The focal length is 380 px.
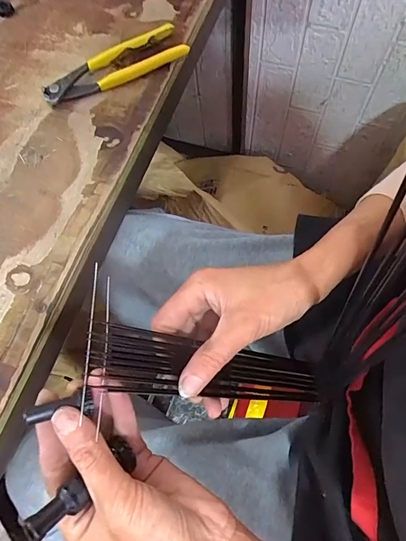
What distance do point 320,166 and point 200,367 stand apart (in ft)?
2.72

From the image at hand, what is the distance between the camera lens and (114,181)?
37.8 cm

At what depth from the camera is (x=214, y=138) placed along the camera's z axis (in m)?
0.98

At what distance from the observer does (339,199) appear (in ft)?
3.39

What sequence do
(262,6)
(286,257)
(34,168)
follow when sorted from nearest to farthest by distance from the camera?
(34,168) → (286,257) → (262,6)

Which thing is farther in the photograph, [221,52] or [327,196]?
[327,196]

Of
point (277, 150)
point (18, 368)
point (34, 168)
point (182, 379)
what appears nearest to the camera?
point (182, 379)

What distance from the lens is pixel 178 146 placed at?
3.410ft

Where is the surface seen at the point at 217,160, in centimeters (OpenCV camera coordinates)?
(3.8, -28.1, 97.3)

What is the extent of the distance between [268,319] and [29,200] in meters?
0.27

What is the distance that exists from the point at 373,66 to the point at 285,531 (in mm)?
740

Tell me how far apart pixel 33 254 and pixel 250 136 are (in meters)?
0.73

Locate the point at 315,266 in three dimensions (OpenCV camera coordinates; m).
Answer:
(0.085, -0.003, 0.286)

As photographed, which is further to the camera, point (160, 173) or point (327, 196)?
point (327, 196)

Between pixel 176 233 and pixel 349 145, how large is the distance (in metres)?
0.64

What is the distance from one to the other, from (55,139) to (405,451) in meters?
0.41

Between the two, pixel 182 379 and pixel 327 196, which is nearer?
pixel 182 379

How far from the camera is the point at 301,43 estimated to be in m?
0.69

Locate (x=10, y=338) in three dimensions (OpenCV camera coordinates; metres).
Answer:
(-0.164, 0.058, 0.327)

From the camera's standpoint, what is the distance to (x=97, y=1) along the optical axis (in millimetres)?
465

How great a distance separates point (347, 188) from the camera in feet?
3.26

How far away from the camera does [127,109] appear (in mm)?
409

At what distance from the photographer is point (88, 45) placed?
445 millimetres
